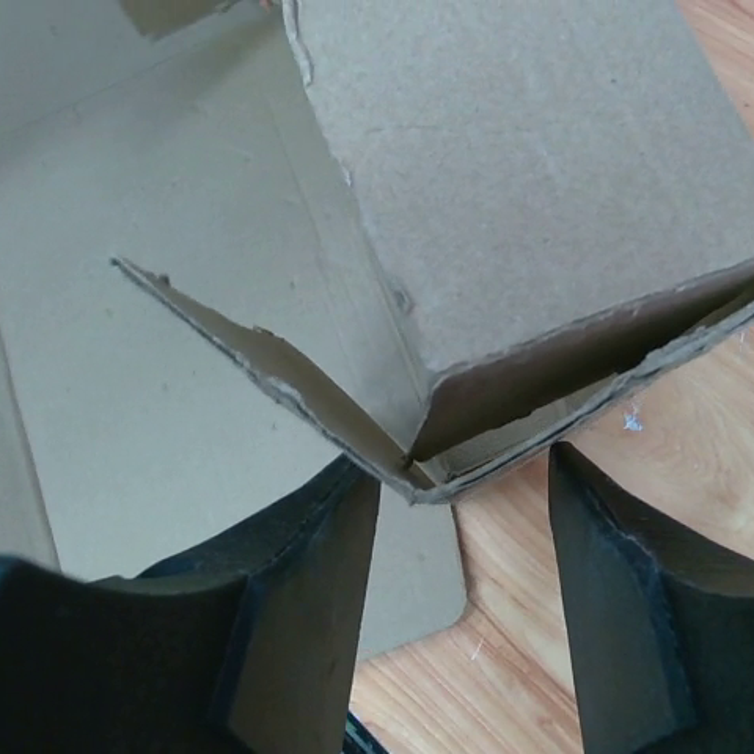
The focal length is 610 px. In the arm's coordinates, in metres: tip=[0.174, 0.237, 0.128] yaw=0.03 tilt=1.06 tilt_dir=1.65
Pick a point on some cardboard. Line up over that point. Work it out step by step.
Cardboard: pixel (121, 443)
Spot straight below the gripper: (477, 470)
Offset right in the picture ≈ -0.165 m
Offset up in the picture ≈ 0.012 m
Picture right, in the arm's axes = (cos(yaw), sin(yaw)) = (cos(0.03), sin(0.03)) = (1.000, 0.030)
Picture up, in the arm's axes = (-sin(yaw), cos(yaw)) = (-0.030, 1.000)
Move = offset right × picture right + offset up × picture up = -0.165 × (1.000, 0.030) + 0.012 × (-0.030, 1.000) = (-0.165, 0.007) m
New position = tip + move = (0.174, 0.237) + (-0.165, 0.007) = (0.009, 0.244) m
Length of the move = √((-0.165)² + 0.007²) = 0.165 m
Lined up already (within 0.02 m)? 0.165 ≥ 0.02, so no
